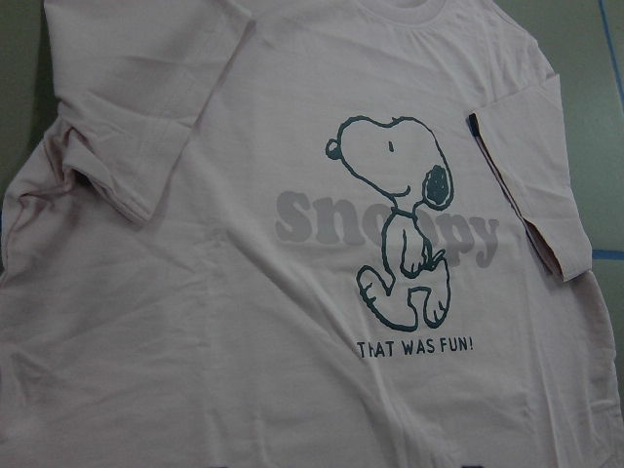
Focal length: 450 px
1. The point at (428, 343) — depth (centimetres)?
32.9 cm
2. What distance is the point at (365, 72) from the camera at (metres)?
0.361 m
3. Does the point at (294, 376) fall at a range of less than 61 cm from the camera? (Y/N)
Y
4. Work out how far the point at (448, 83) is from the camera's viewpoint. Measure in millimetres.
410 mm
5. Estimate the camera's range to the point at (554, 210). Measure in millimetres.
436 mm
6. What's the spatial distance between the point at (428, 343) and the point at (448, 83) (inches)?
9.2 in
